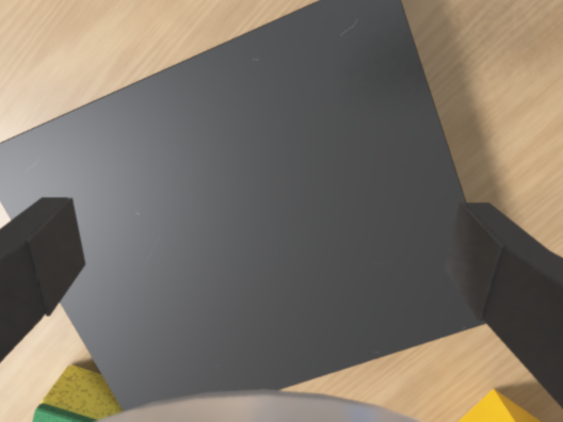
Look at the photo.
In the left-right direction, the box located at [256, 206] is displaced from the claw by 0.6 centimetres left.
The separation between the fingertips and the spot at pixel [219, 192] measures 11.5 centimetres.
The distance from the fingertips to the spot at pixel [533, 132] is 20.8 centimetres.
